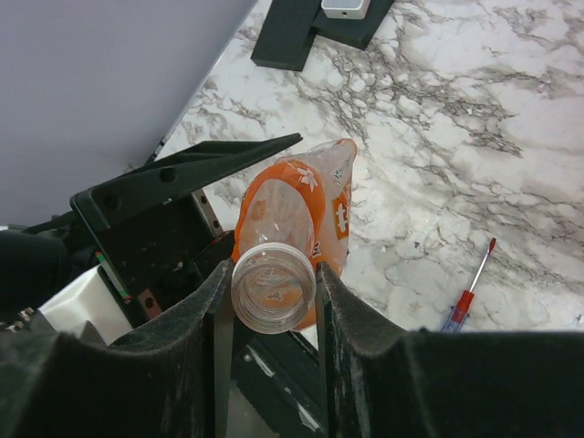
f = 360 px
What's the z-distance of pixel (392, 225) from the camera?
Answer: 50.7 centimeters
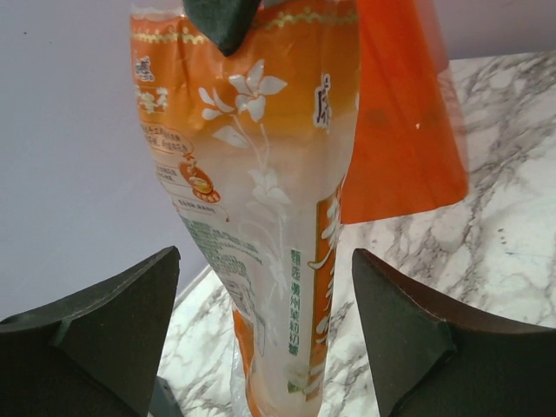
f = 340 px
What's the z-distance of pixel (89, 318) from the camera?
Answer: 7.8 centimeters
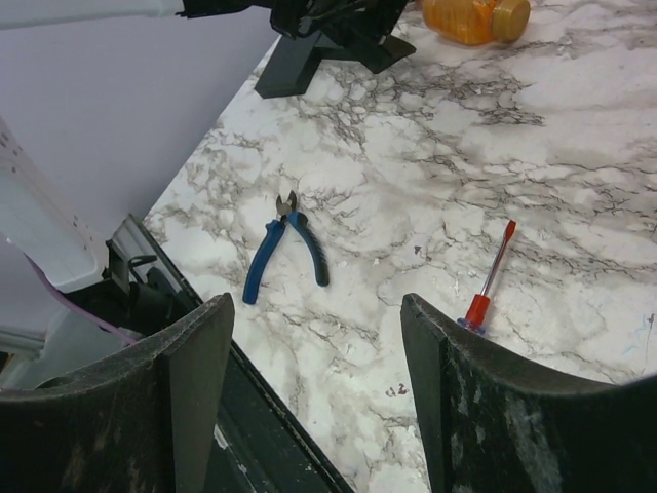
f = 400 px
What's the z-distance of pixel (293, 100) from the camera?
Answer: 63.8 centimeters
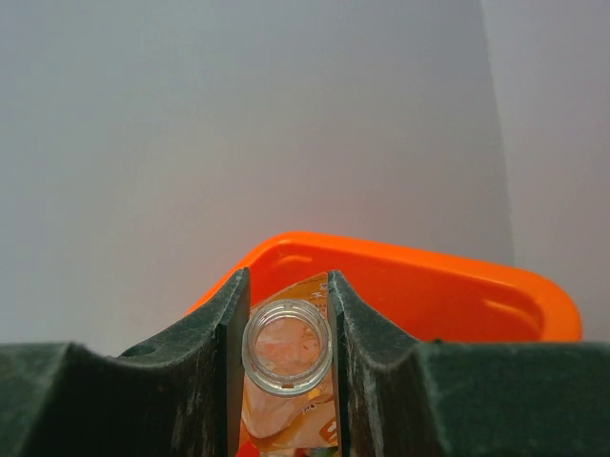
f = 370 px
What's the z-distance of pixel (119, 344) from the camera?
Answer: 49.2 centimeters
